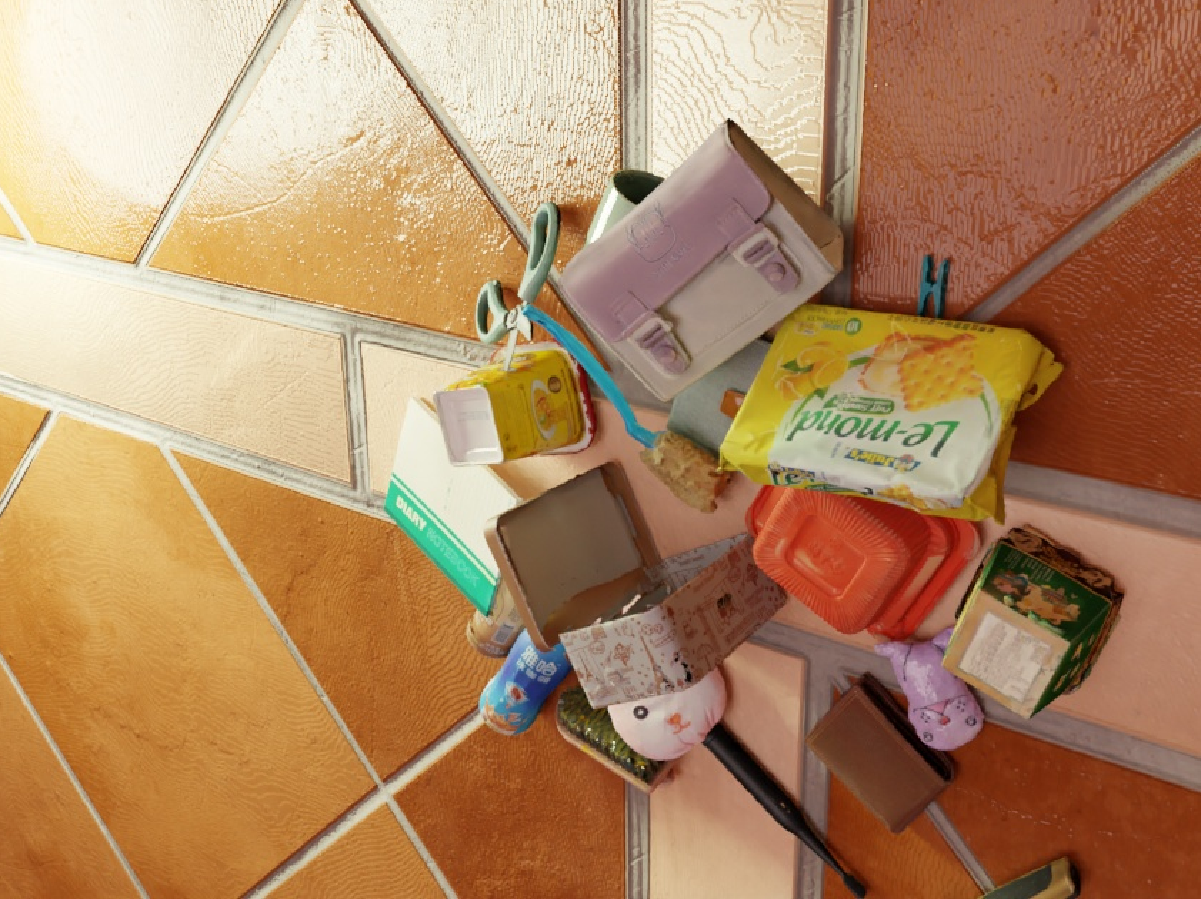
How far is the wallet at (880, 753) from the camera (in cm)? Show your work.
Edge pixels: (834, 700), (935, 800)
Real span ~ 12.9 cm
Span in pixels = sqrt((935 - 834)**2 + (800 - 700)**2) = 142 px
Focal length ~ 1310 px
Depth = focal length * real span / span in pixels = 1310 * 12.9 / 142 = 119.0 cm
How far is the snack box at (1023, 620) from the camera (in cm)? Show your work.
Edge pixels: (1074, 551), (988, 696)
Real span ~ 13.2 cm
Span in pixels = sqrt((1074 - 988)**2 + (696 - 551)**2) = 169 px
Depth = focal length * real span / span in pixels = 1310 * 13.2 / 169 = 102.3 cm
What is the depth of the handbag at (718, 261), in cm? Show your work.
Edge pixels: (608, 358), (800, 188)
Real span ~ 20.9 cm
Span in pixels = sqrt((800 - 608)**2 + (358 - 188)**2) = 256 px
Depth = focal length * real span / span in pixels = 1310 * 20.9 / 256 = 106.9 cm
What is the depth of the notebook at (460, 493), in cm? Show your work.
Edge pixels: (412, 399), (485, 612)
Real span ~ 23.8 cm
Span in pixels = sqrt((485 - 412)**2 + (612 - 399)**2) = 225 px
Depth = focal length * real span / span in pixels = 1310 * 23.8 / 225 = 138.6 cm
